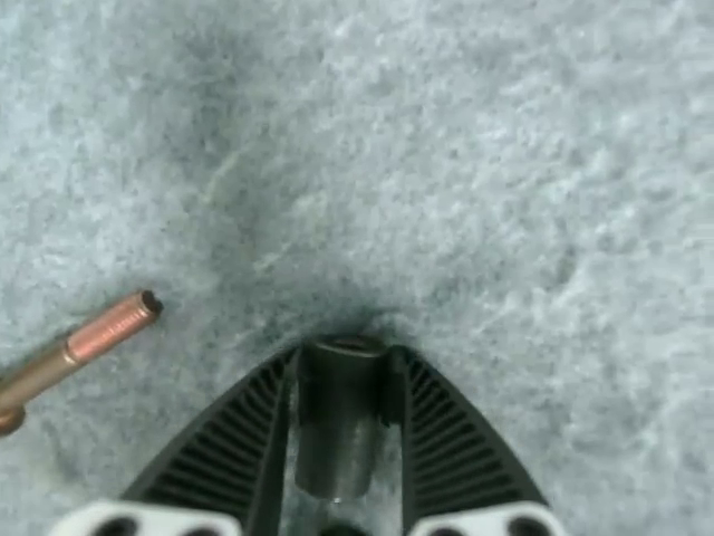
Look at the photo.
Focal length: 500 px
**Question:** please estimate depth for pixel (608, 202)
(A) 0.094 meters
(B) 0.203 meters
**Answer:** A

**Question:** Find the depth of the dark sleeve located at (337, 419).
(A) 0.107 meters
(B) 0.230 meters
(C) 0.157 meters
**Answer:** A

**Question:** Estimate depth: the copper shaft located at (81, 345).
(A) 0.233 meters
(B) 0.129 meters
**Answer:** B

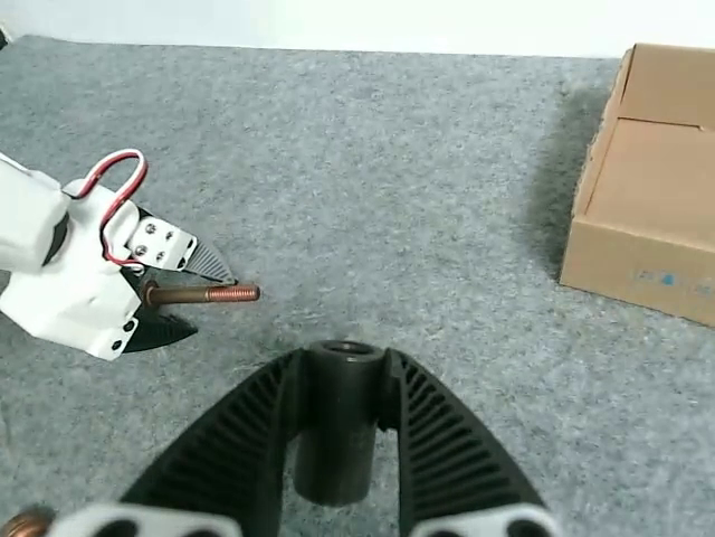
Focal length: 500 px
**Question:** please estimate depth for the black sleeve located at (335, 448)
(A) 0.118 meters
(B) 0.069 meters
(C) 0.201 meters
**Answer:** A

**Question:** Find the depth of the bolt located at (213, 294).
(A) 0.069 meters
(B) 0.290 meters
(C) 0.034 meters
(D) 0.141 meters
**Answer:** B

**Question:** Estimate depth: pixel (149, 417).
(A) 2.264 meters
(B) 1.094 meters
(C) 0.528 meters
(D) 0.255 meters
**Answer:** D

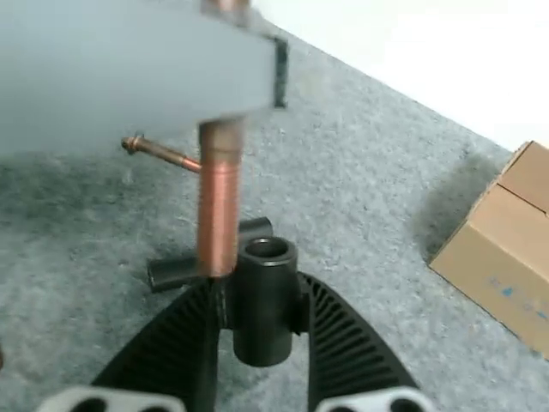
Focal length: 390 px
**Question:** please estimate depth for pixel (333, 220)
(A) 0.285 meters
(B) 0.181 meters
**Answer:** A

**Question:** Find the depth of the black sleeve located at (262, 310).
(A) 0.109 meters
(B) 0.170 meters
**Answer:** A

**Question:** Estimate depth: the spare sleeve located at (172, 275).
(A) 0.142 meters
(B) 0.214 meters
**Answer:** B

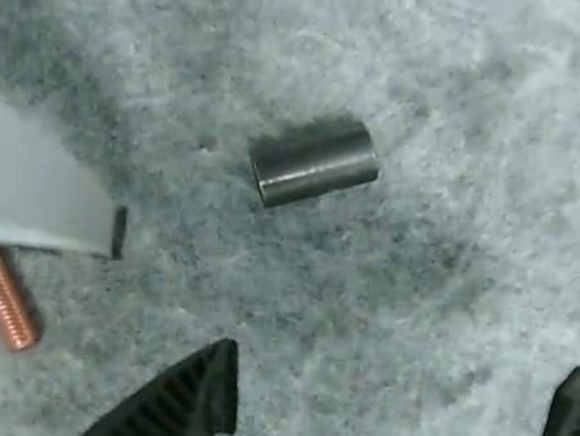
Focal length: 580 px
**Question:** please estimate depth for the short dark sleeve located at (314, 160)
(A) 0.111 meters
(B) 0.076 meters
(C) 0.163 meters
(D) 0.052 meters
**Answer:** C

**Question:** Find the depth of pixel (92, 409).
(A) 0.504 meters
(B) 0.086 meters
(C) 0.280 meters
(D) 0.155 meters
**Answer:** D

**Question:** Estimate depth: pixel (86, 267).
(A) 0.165 meters
(B) 0.078 meters
(C) 0.037 meters
**Answer:** A

